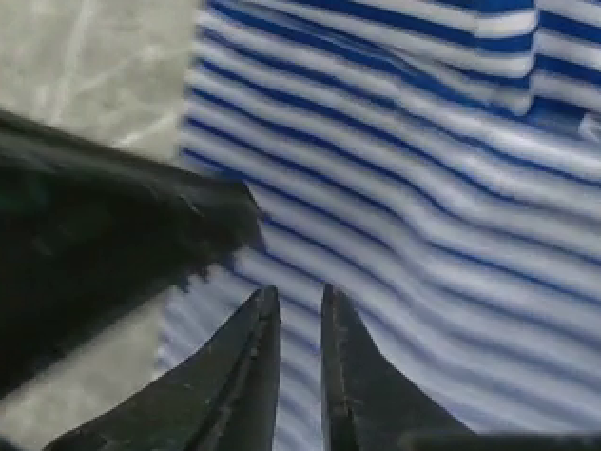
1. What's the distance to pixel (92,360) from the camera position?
Approx. 0.33 meters.
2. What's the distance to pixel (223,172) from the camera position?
Approx. 0.27 meters.
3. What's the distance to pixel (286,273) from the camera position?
Approx. 0.25 meters.
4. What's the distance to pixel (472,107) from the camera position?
Approx. 0.21 meters.
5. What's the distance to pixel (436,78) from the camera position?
Approx. 0.21 meters.
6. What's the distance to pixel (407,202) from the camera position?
Approx. 0.22 meters.
